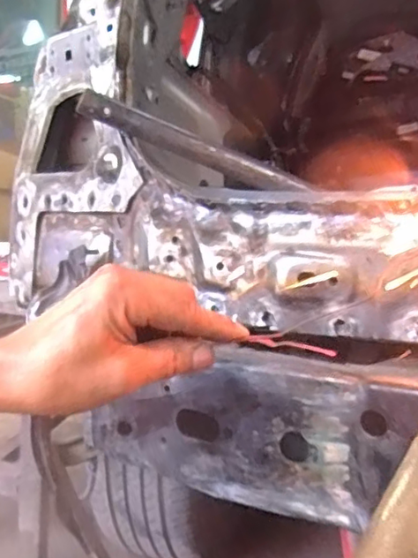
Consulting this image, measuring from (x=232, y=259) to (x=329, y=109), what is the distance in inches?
62.87

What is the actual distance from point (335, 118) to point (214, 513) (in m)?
1.328

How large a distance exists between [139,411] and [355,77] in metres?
1.635

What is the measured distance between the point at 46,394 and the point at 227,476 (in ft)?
0.661

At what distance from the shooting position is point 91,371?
31.6cm

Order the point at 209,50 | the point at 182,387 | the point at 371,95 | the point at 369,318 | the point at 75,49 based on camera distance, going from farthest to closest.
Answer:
the point at 371,95 > the point at 209,50 > the point at 75,49 > the point at 182,387 > the point at 369,318

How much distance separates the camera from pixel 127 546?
3.874 ft

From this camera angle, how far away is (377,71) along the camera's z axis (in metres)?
1.801

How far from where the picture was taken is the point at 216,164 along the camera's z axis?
1.801 feet

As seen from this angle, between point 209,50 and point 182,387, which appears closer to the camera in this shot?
point 182,387

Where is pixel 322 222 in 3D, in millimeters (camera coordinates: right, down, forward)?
(85, -44, 437)

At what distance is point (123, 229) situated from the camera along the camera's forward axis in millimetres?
553

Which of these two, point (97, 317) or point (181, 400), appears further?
point (181, 400)

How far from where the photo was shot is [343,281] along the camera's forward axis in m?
0.432

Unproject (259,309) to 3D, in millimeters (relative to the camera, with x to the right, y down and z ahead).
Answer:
(40, 23, 464)

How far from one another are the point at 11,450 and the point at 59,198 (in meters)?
0.882

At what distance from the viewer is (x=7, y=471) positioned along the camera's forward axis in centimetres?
119.3

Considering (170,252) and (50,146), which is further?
(50,146)

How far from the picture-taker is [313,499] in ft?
1.438

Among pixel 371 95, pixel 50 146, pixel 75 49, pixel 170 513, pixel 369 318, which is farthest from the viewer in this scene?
pixel 371 95

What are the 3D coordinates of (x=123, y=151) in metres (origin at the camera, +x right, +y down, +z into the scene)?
(-0.086, -0.129, 0.565)

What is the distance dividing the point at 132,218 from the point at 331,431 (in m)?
0.259

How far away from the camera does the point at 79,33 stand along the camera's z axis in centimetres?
67.5
